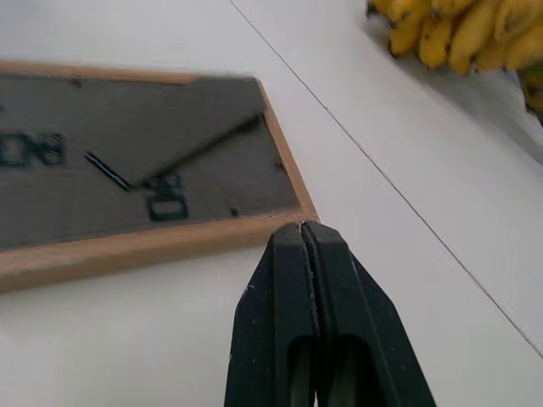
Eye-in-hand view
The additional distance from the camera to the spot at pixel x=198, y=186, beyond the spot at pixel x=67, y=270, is 3.8 cm.
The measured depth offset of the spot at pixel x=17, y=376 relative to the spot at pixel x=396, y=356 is 6.7 cm.
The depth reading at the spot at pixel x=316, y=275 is 6.9 cm.
